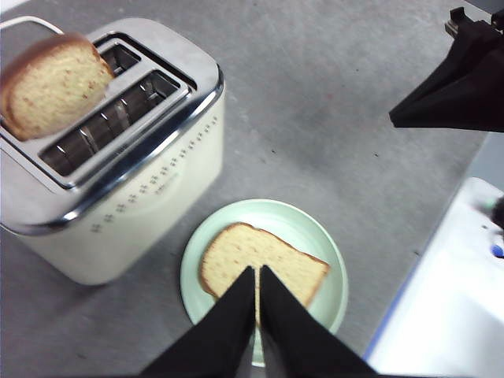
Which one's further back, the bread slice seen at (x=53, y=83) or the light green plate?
The light green plate.
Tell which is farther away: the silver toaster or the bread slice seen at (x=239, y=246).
The bread slice.
